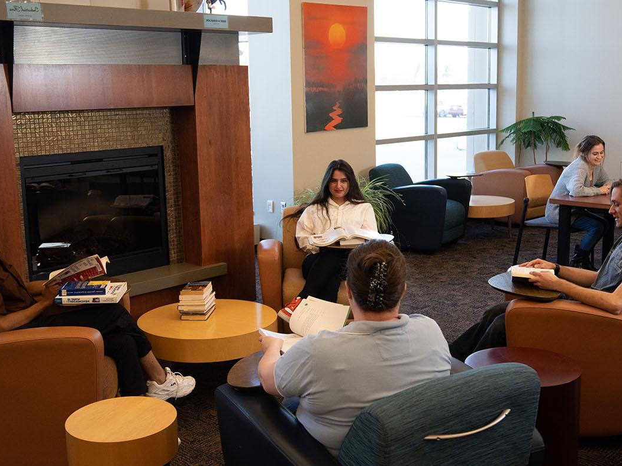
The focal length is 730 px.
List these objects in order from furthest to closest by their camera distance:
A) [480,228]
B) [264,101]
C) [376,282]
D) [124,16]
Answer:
[480,228]
[264,101]
[124,16]
[376,282]

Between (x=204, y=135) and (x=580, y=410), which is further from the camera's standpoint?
(x=204, y=135)

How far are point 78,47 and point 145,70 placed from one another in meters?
0.39

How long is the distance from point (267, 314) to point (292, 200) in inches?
111

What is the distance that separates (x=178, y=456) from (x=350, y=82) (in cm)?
445

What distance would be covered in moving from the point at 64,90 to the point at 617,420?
3157 millimetres

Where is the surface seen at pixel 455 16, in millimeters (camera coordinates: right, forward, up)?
(1672, 8334, 2512)

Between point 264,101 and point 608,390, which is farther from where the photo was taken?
point 264,101

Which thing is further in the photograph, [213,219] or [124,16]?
[213,219]

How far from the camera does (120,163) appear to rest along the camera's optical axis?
4440mm

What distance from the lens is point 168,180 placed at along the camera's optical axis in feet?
15.3

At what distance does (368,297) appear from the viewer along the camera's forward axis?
202cm

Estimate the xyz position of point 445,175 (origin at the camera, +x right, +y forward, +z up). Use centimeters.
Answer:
(153, 815, 65)

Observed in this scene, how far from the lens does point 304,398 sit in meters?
2.07

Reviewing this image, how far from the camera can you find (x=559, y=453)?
2652mm

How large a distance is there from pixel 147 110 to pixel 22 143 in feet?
2.61

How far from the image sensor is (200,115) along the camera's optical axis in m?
4.44

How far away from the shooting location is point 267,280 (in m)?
4.34

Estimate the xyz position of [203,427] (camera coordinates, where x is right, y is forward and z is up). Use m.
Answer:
(-0.50, 3.39, -0.91)

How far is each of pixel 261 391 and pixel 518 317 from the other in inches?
49.1

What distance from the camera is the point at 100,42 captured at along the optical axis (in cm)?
407

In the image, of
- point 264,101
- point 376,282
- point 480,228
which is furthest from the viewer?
point 480,228

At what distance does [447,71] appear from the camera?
8.32 meters
